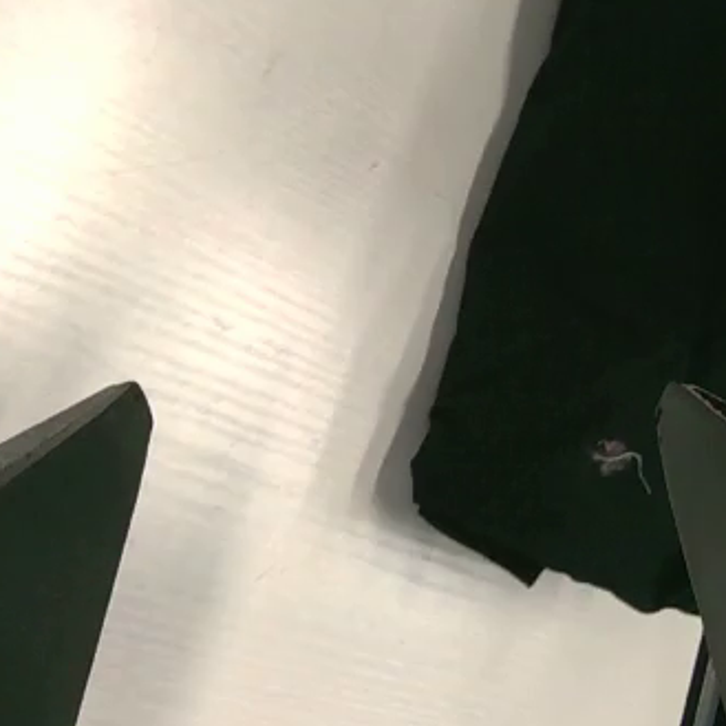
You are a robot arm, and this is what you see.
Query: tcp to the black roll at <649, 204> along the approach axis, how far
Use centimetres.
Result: Around 12.1 centimetres.
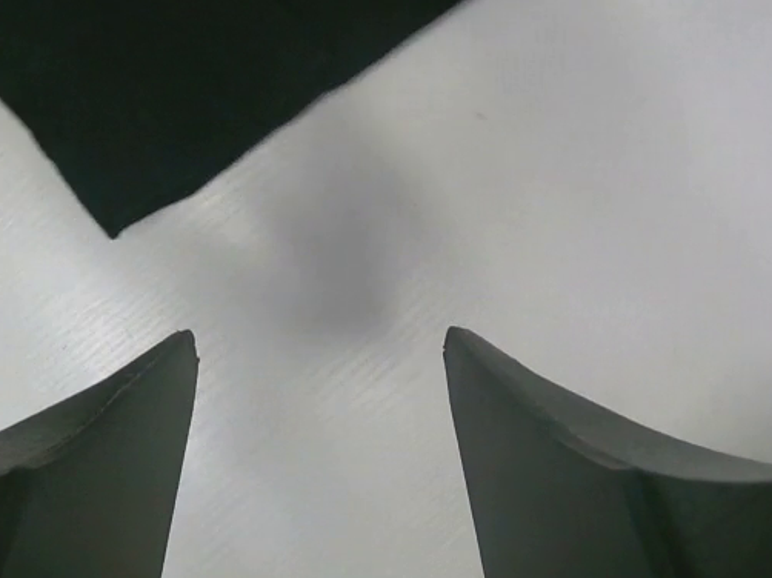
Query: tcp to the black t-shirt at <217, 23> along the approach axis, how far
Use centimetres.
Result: Around 13.4 centimetres.
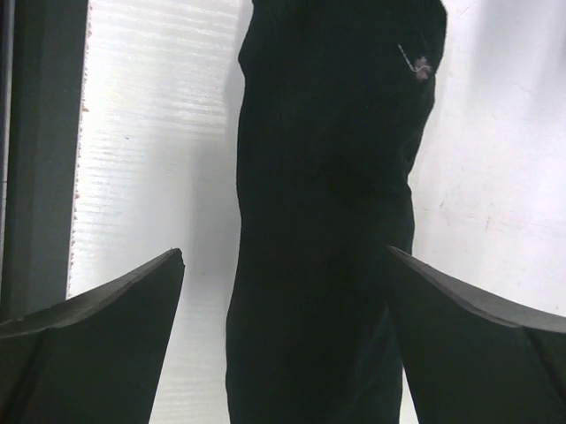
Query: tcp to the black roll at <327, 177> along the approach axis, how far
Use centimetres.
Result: Around 3.6 centimetres.
